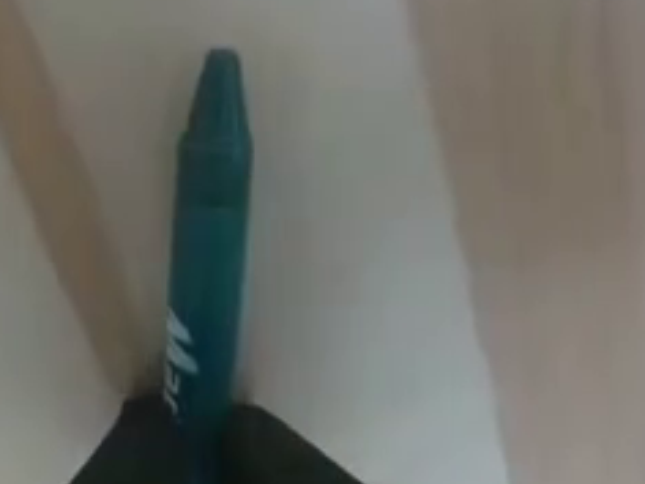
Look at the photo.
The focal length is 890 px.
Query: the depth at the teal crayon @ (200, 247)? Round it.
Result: It's about 3in away.
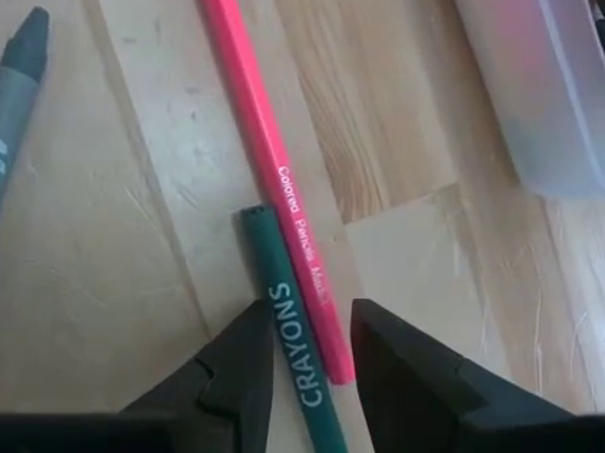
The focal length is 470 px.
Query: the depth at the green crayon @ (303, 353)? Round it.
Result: It's about 5in away.
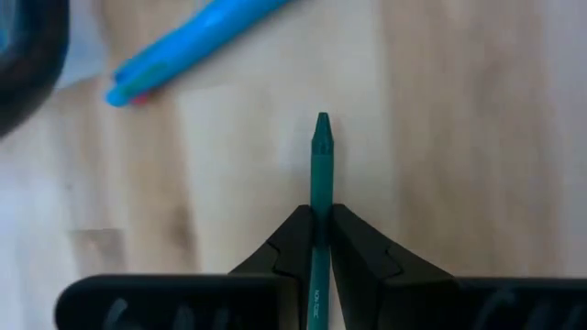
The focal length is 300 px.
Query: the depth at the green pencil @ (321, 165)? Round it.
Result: It's about 4in away.
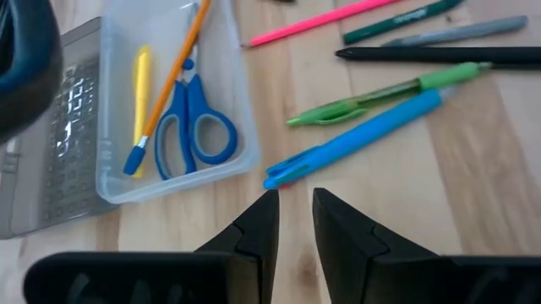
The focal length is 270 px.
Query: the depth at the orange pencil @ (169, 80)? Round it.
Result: It's about 10in away.
